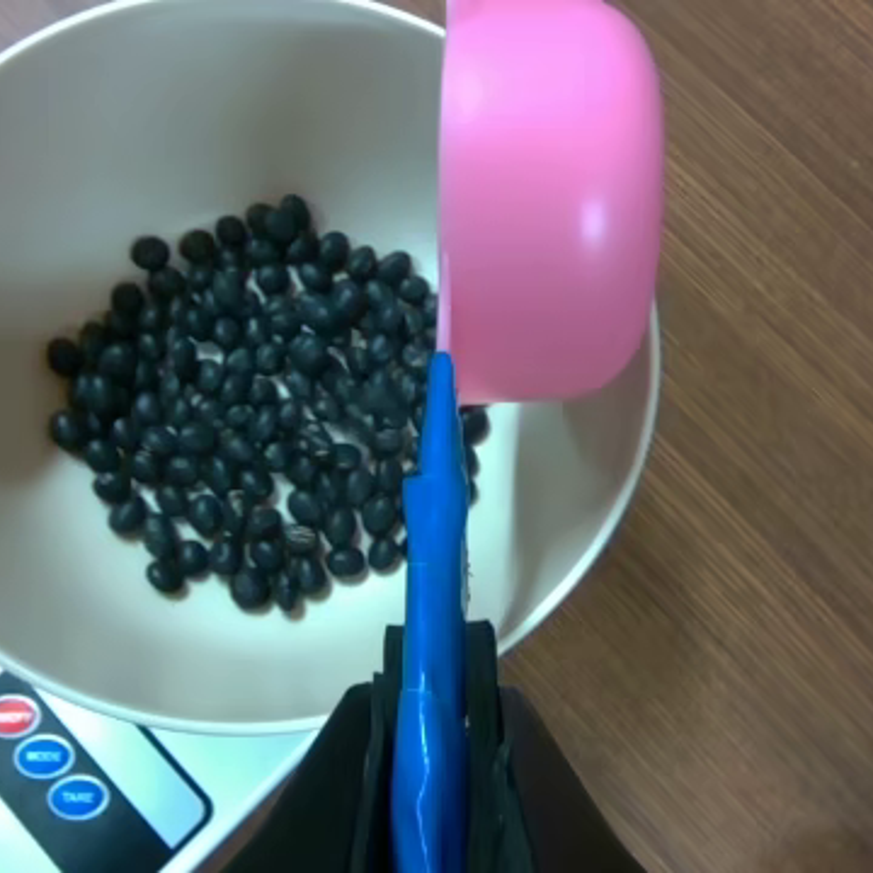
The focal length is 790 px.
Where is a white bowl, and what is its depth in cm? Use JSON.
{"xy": [173, 110], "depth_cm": 20.0}
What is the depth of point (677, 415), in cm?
28.0
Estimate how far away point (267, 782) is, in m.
0.211
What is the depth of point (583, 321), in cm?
12.7
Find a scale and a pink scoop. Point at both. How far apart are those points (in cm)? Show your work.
Scale: at (27, 786), depth ≈ 20.6 cm
Pink scoop: at (551, 88), depth ≈ 11.8 cm
Gap in the image plane ≈ 19.2 cm
Depth gap = 20.6 - 11.8 = 8.8 cm
Total distance = √(gap in the image plane² + depth gap²) = √(19.2² + 8.8²) = 21.1 cm
